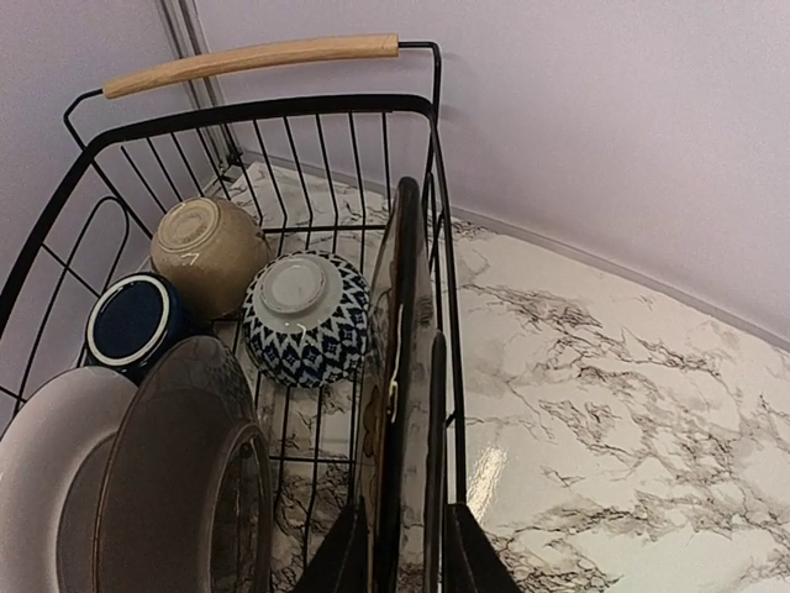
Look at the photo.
<question>Does the hand show up to the right of the plate near column 56, row 444 in the frame? Yes or no?</question>
<answer>Yes</answer>
<question>In terms of distance from the camera, is the plate near column 56, row 444 closer or farther than the blue zigzag bowl near column 305, row 303?</question>
<answer>Closer</answer>
<question>Compared to the blue zigzag bowl near column 305, row 303, is the plate near column 56, row 444 more to the left or to the right in this photo?</question>
<answer>Left</answer>
